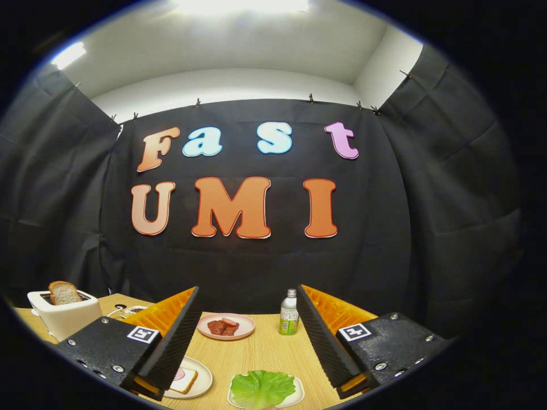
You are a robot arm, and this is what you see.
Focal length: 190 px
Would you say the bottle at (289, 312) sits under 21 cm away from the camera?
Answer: nope
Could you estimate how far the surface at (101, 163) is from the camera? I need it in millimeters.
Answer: Roughly 842 mm from the viewpoint.
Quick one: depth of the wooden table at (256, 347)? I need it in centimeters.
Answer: 37.1 cm from the camera.
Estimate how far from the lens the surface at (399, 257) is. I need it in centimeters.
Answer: 75.2 cm.
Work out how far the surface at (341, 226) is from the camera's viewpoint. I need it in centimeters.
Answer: Depth: 81.6 cm.
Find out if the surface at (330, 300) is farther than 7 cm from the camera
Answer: yep
